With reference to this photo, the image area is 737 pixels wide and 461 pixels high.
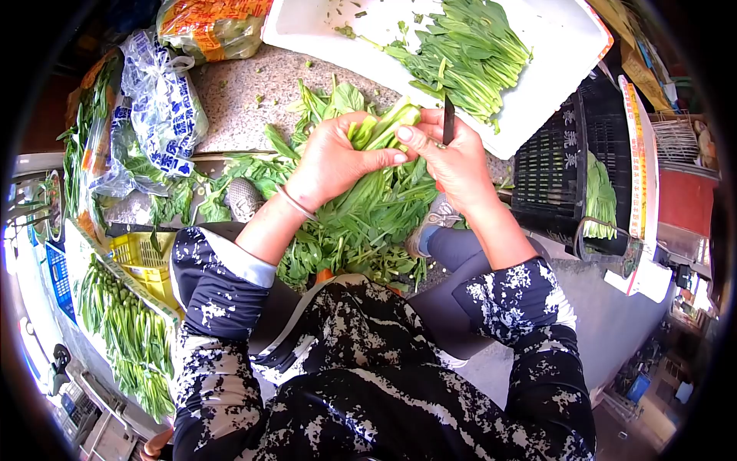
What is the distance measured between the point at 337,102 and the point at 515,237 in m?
0.462

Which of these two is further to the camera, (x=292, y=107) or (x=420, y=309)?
(x=292, y=107)

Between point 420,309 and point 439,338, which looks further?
point 420,309

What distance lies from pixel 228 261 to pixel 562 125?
0.703 metres

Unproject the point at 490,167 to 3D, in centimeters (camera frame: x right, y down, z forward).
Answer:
(34.9, -21.4, 59.9)

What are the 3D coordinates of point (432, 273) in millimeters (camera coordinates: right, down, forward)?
(235, 123, 872)

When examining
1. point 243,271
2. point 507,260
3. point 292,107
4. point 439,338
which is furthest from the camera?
point 292,107

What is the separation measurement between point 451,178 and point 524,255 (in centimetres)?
12.4

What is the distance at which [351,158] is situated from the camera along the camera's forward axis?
21.8 centimetres

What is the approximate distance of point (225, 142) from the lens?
48.0cm

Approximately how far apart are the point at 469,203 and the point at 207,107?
2.176 feet

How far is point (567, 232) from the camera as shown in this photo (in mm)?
397

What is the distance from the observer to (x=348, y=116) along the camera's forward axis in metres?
0.209

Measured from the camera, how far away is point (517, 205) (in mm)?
591

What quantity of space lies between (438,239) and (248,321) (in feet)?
1.522

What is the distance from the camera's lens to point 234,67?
43.2cm

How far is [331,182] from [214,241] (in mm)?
142

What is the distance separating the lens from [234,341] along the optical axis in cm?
22.0

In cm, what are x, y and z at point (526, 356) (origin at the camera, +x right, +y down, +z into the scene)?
(18.3, 13.4, 20.6)

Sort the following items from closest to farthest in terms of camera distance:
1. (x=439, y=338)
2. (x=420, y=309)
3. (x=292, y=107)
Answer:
(x=439, y=338) < (x=420, y=309) < (x=292, y=107)

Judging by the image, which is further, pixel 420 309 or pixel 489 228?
pixel 420 309

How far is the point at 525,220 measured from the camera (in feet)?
1.856

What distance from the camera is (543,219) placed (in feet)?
1.568
